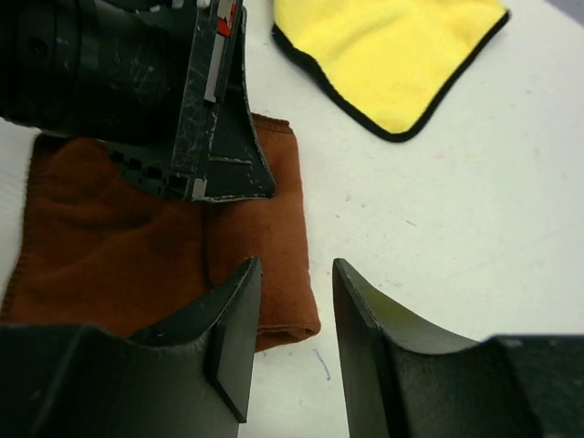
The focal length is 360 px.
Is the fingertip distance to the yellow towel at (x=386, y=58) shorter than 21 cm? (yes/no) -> No.
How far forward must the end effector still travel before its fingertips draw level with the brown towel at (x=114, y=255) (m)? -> 0.043 m.
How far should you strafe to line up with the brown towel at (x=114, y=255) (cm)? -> 11.2 cm to the left.
